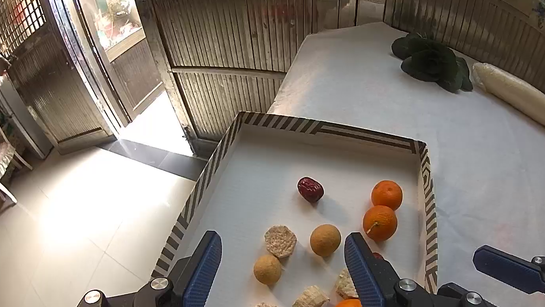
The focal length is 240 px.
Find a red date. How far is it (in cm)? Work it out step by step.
Position in the image: (310, 189)
Edges: (300, 179), (319, 198)
Size in pixels = sqrt((319 - 300)^2 + (198 - 179)^2) = 27 px
Physical size: about 2.7 cm
Distance from the camera = focal length * physical size / size in pixels = 240 * 2.7 / 27 = 24.0 cm
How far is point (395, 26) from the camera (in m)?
0.51
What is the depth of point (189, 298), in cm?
7.2
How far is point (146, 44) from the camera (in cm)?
149.6
